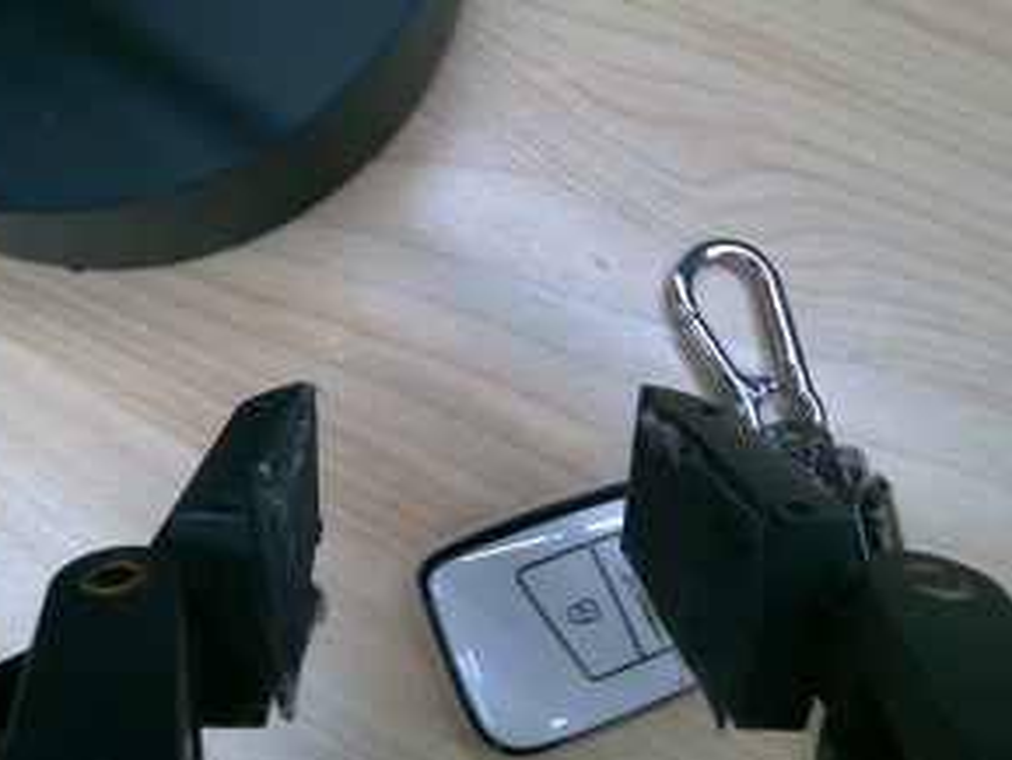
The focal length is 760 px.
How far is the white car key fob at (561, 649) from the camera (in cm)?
13.2
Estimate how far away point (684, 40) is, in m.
0.164
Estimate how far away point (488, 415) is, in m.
0.153
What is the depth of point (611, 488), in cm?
14.4
